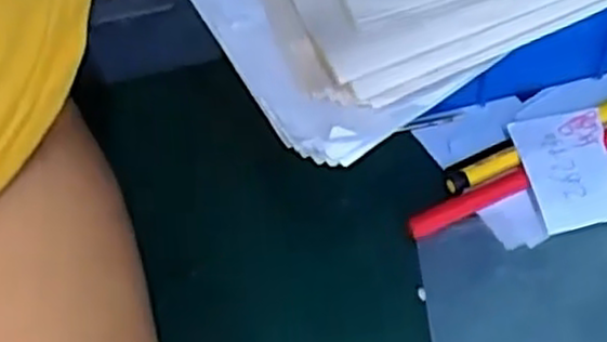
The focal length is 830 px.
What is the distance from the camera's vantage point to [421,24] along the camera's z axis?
24.3 cm

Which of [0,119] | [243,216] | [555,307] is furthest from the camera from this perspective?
[243,216]

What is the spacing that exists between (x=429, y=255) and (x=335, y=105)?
0.331ft

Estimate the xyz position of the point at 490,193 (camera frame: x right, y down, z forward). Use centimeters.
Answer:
(7.6, 0.9, 33.2)

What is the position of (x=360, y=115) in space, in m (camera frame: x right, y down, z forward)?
(0.017, -0.016, 0.243)

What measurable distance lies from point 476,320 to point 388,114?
0.110 metres

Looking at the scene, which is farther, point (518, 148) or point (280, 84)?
point (518, 148)

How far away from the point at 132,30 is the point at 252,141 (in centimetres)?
6.6

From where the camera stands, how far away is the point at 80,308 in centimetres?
27.4

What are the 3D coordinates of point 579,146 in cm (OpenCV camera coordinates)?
(11.5, -1.0, 33.6)

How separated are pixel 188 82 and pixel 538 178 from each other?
162mm

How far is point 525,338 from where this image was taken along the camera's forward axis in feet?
1.004

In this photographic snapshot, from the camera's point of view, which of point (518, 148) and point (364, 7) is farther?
point (518, 148)

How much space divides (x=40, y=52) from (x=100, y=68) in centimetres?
13.2

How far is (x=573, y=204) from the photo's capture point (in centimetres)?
32.5

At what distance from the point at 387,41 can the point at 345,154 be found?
0.035m

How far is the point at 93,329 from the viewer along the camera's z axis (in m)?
0.273

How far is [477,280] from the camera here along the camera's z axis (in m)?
0.319

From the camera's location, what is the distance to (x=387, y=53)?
0.240 meters

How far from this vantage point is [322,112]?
0.249 m

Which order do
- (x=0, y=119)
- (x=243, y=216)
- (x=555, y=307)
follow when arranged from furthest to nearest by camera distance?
(x=243, y=216) → (x=555, y=307) → (x=0, y=119)

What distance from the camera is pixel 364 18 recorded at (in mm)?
251

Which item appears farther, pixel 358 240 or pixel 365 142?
pixel 358 240
